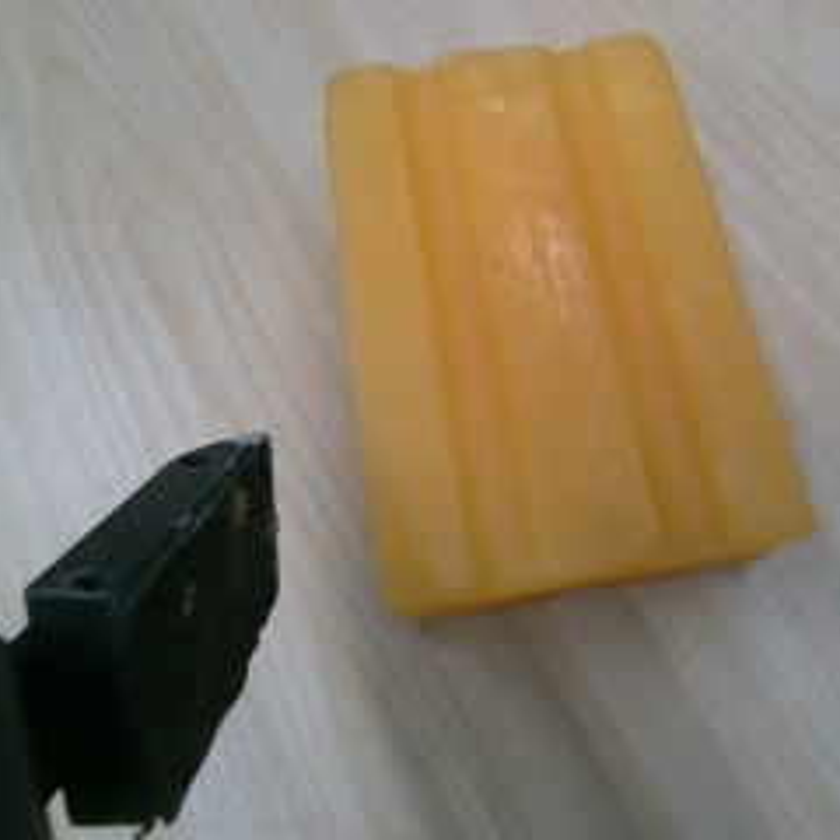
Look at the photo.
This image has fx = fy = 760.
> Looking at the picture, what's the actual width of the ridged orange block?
Around 0.072 meters
